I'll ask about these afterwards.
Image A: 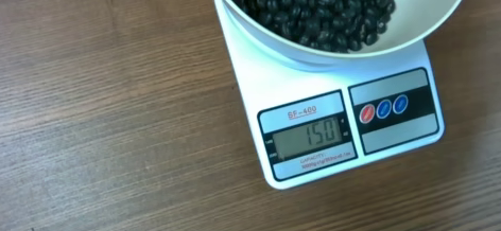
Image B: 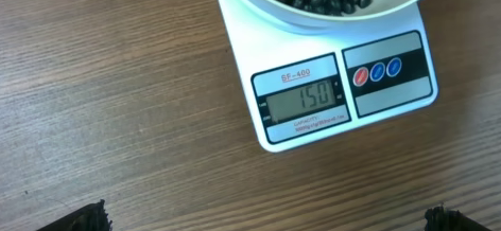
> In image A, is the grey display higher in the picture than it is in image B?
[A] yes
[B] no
[B] no
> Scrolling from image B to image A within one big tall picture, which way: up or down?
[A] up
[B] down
[A] up
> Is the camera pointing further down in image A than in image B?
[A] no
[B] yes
[A] no
